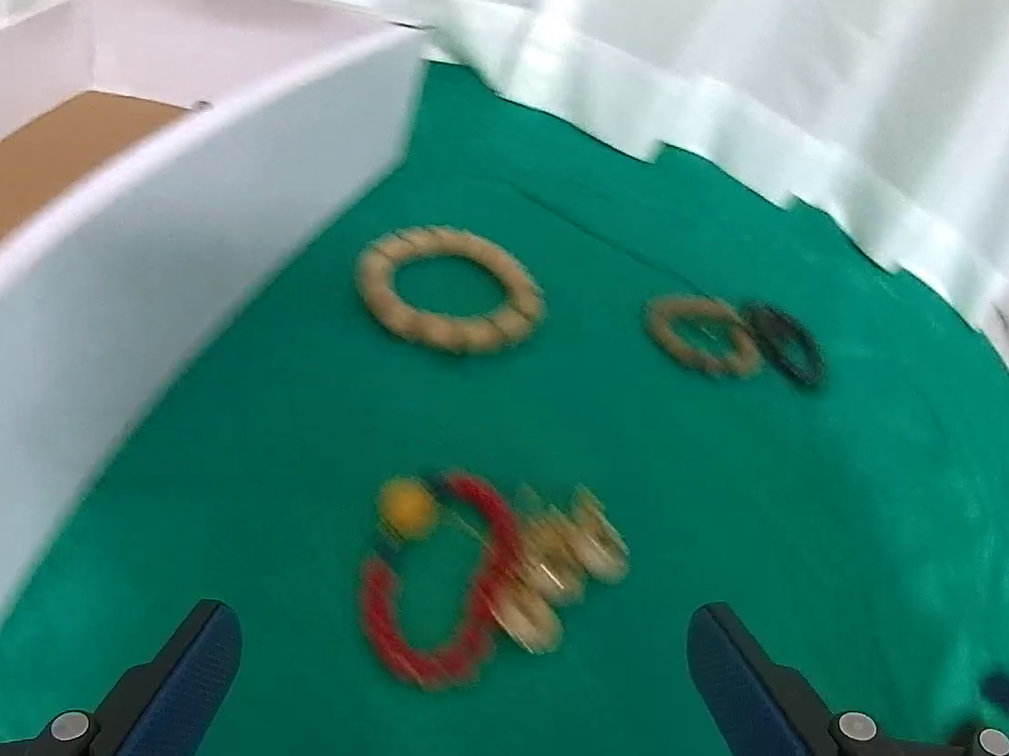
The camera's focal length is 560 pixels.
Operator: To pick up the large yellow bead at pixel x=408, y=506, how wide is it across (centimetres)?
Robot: 2.1
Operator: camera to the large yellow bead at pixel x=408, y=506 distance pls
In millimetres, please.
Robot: 195
